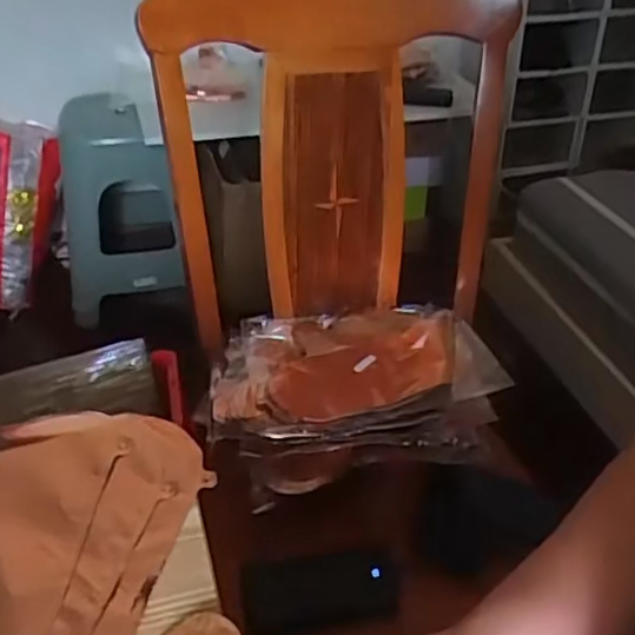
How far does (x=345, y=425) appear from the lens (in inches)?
32.79

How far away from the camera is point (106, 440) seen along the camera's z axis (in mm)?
495

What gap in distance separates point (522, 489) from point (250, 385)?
34.4 cm

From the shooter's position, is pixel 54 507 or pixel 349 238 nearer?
pixel 54 507

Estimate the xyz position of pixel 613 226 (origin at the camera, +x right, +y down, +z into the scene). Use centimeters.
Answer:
(65.6, -20.2, 161.0)

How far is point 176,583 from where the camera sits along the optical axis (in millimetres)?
402

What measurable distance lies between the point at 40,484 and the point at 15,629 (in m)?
0.105

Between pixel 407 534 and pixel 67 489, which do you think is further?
pixel 407 534

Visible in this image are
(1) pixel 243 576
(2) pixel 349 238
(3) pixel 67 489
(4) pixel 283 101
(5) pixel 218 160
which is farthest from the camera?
(5) pixel 218 160

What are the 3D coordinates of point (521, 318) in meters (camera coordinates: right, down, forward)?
(0.525, 0.003, 1.866)

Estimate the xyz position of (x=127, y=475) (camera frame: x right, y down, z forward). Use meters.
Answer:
(-0.122, 0.102, 0.465)

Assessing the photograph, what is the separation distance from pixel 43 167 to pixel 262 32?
1300 millimetres

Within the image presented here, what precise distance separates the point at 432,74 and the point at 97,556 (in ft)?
7.445

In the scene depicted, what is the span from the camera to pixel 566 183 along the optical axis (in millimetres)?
1682

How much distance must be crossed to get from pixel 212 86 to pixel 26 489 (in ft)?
5.650

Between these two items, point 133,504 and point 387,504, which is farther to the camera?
point 387,504

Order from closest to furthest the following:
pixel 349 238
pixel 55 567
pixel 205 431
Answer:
pixel 55 567 < pixel 205 431 < pixel 349 238

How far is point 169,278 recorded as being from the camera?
79.65 inches

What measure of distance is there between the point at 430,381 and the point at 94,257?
1285 millimetres

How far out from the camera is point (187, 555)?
0.417 meters

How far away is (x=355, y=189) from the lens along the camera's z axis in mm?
993

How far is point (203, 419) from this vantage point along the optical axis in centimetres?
85.1

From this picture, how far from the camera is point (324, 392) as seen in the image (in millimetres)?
873
